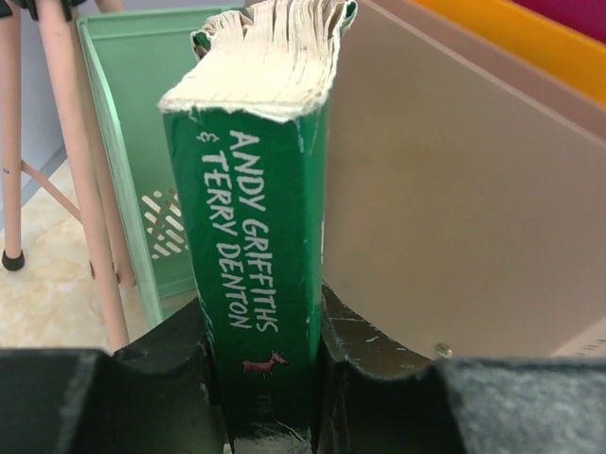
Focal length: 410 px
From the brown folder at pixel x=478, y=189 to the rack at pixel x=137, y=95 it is 20.2 centimeters.
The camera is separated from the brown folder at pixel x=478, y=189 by 15.8 centimeters.
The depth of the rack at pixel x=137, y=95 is 24.6 centimeters.
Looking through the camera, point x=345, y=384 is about 6.1 centimeters away.
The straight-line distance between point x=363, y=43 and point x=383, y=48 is 1.2 centimeters.
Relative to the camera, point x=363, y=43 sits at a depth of 17.7 centimeters.
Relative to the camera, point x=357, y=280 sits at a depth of 23.5 centimeters.
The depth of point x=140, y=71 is 23.8 centimeters.
